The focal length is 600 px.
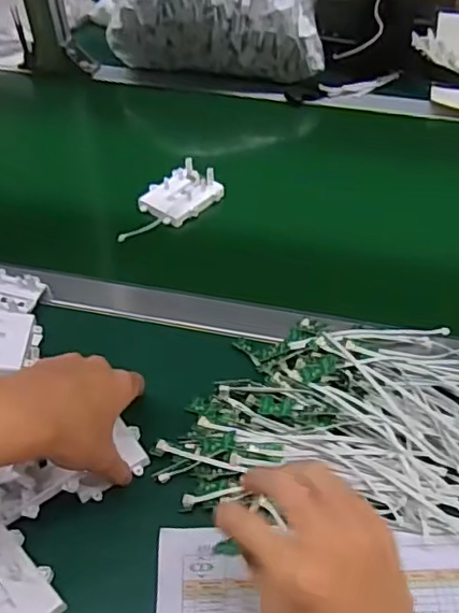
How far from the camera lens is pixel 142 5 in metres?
0.850

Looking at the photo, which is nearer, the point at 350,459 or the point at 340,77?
the point at 350,459

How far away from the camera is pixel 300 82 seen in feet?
2.856

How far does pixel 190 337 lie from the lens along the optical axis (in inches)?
22.61

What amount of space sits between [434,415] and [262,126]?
0.625 meters

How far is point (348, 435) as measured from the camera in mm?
471

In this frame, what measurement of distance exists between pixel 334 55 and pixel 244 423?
0.632m

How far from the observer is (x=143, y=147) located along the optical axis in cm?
97.6

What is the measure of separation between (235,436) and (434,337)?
0.219 metres

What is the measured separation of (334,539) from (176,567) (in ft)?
0.508

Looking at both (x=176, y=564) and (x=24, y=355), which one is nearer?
(x=176, y=564)

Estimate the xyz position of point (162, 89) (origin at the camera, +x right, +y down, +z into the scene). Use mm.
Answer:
(-96, -308, 945)

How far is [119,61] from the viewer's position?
915 mm

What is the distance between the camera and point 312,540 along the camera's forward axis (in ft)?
0.994

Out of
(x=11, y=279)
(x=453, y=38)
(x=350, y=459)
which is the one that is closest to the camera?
(x=350, y=459)

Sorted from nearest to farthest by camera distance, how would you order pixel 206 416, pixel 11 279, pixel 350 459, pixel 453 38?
pixel 350 459 < pixel 206 416 < pixel 11 279 < pixel 453 38

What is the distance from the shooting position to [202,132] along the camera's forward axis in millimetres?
985

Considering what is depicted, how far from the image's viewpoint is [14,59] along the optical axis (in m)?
0.957

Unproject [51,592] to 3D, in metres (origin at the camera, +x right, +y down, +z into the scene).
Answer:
(-0.122, 0.195, 0.391)

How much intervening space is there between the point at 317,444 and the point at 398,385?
9.1 cm

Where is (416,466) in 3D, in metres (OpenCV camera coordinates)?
(0.141, 0.121, 0.439)

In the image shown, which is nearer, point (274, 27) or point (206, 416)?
point (206, 416)

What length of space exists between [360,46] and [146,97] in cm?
31.2
